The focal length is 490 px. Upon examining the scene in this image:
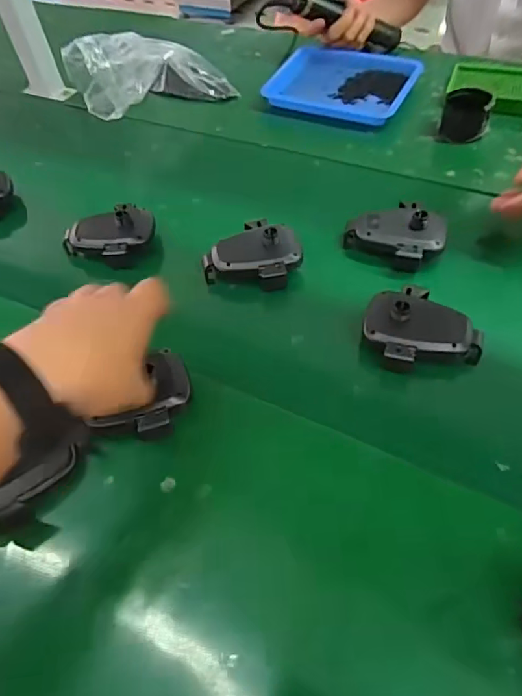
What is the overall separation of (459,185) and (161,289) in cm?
45.2

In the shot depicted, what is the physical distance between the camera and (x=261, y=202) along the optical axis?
26.11 inches

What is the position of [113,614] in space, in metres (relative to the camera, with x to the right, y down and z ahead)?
(-0.159, 0.289, 0.531)

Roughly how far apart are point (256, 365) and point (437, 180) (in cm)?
34.5

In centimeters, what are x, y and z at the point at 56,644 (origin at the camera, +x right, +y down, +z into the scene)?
(-20.6, 29.7, 49.2)

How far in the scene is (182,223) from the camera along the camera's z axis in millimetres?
655

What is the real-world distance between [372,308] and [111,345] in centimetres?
28.5

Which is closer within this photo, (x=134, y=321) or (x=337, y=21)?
(x=134, y=321)

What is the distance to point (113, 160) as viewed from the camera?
34.03 inches

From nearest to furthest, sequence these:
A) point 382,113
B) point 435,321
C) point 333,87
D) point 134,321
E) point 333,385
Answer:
point 134,321
point 435,321
point 333,385
point 382,113
point 333,87

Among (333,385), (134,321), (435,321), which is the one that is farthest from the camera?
(333,385)

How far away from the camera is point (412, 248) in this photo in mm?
548

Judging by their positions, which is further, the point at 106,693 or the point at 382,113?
the point at 382,113

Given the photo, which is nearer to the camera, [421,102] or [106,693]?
[106,693]

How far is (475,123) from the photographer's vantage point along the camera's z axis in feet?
2.220

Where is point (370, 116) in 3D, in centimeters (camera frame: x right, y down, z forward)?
(16.4, -34.8, 73.7)

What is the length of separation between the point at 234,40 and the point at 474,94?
498mm

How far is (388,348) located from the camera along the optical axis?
1.532ft

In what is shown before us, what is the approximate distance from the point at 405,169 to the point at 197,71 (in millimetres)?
408

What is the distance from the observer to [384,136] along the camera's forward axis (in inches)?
28.23

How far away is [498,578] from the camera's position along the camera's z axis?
379 millimetres

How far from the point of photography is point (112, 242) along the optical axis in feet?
1.961

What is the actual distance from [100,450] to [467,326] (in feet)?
1.215
